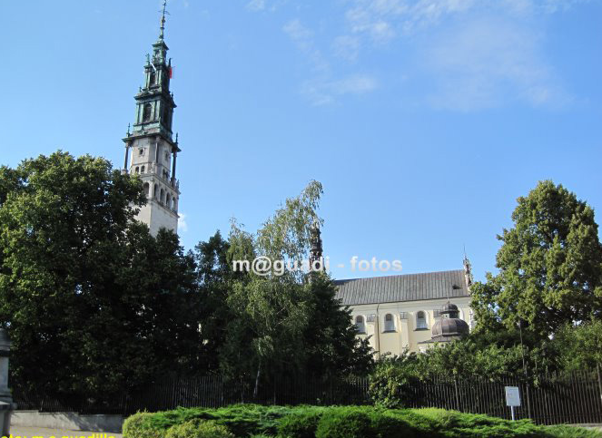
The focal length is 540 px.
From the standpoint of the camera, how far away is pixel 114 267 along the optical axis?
23.1 meters

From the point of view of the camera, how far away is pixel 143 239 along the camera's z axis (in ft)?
83.7

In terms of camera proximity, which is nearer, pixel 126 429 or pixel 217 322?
pixel 126 429

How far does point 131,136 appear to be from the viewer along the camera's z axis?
7080 cm

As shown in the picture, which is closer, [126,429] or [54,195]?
[126,429]

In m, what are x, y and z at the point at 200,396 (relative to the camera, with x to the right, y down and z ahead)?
(-3.99, 7.05, 21.45)

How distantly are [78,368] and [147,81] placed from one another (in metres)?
58.2

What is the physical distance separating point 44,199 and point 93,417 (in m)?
9.30

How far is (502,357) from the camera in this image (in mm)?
24554

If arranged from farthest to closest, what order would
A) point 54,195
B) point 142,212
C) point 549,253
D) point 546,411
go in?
point 142,212
point 549,253
point 54,195
point 546,411

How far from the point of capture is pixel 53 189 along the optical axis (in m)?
24.2

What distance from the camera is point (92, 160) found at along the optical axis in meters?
26.4

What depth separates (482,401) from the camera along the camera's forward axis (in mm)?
20009

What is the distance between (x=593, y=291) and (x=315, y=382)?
18.5 m

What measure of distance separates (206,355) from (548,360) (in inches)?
654

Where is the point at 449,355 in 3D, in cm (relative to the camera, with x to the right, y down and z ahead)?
(730, 672, 2678)

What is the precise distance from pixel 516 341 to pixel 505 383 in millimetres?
11082

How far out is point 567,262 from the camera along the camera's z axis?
30.9m

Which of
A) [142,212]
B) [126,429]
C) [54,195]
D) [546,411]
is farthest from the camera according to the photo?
[142,212]

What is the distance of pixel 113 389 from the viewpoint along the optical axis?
21262 mm

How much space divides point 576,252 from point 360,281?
38.5 metres

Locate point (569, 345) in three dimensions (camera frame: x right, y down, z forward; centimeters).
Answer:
(1346, 633, 2723)

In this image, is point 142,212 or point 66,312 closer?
point 66,312
